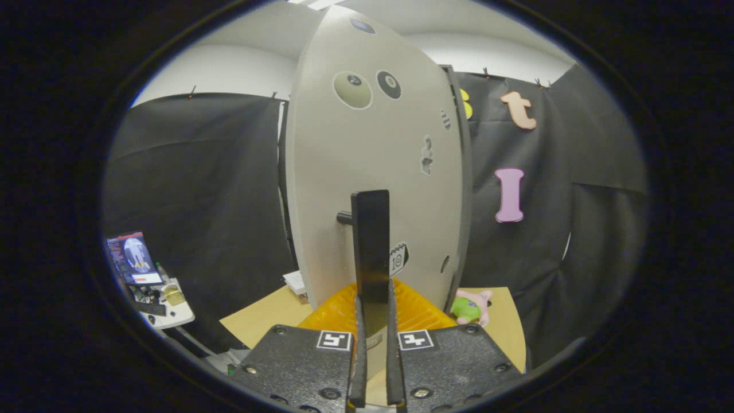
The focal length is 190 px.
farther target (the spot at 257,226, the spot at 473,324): spot at 257,226
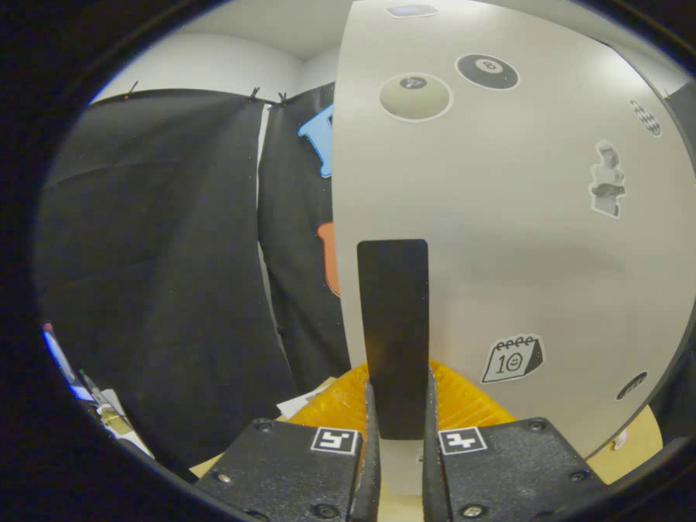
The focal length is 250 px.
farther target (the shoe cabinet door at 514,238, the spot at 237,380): spot at 237,380
